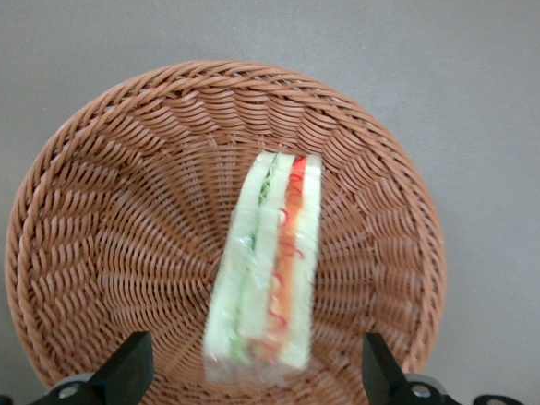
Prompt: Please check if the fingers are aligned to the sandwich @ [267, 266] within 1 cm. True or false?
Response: False.

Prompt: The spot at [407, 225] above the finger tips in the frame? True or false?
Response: True.

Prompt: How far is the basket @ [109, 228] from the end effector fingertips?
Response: About 17.6 cm.

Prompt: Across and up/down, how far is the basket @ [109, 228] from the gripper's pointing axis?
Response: 12.5 cm left / 2.9 cm up.

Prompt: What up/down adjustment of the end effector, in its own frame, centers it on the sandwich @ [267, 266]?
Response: 2.4 cm up.

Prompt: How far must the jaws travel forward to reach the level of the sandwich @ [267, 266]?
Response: About 3.5 cm.

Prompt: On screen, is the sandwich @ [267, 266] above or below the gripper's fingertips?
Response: Above.

